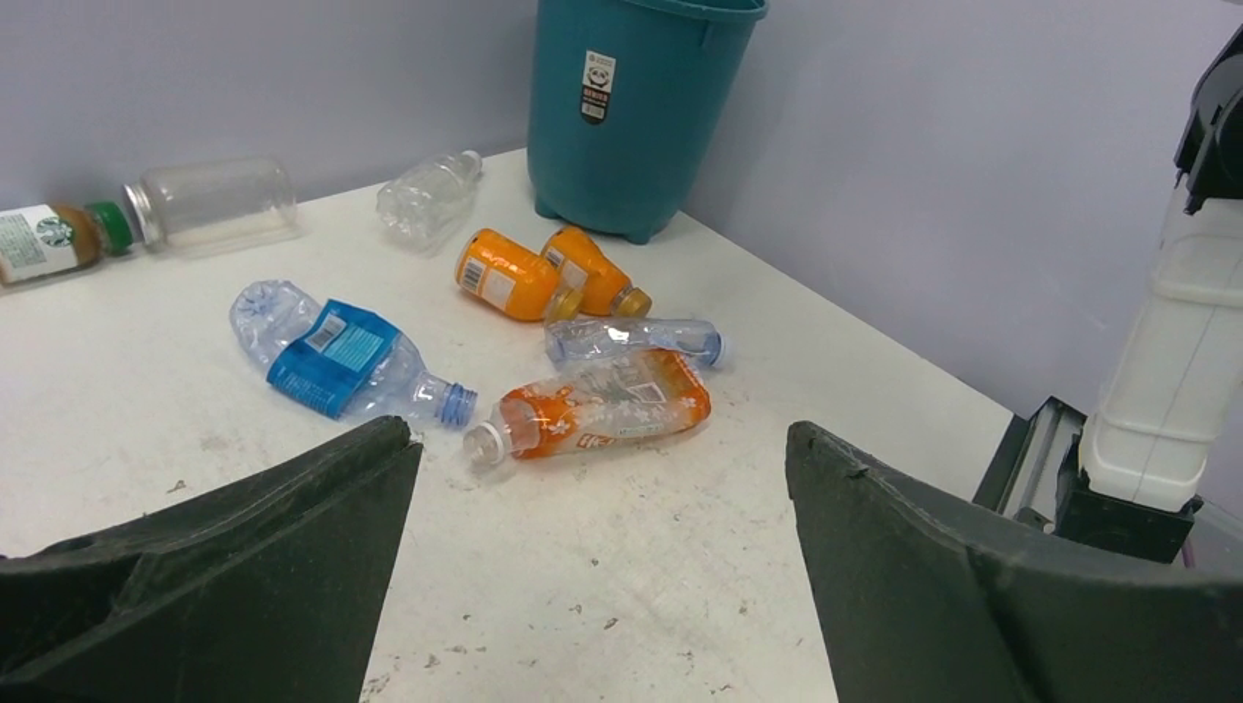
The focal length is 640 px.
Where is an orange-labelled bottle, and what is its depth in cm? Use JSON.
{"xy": [503, 274], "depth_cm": 58.3}
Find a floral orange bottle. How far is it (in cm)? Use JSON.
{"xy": [632, 396], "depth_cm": 52.2}
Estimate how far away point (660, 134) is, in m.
0.659
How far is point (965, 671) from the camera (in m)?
0.071
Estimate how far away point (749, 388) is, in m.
0.618
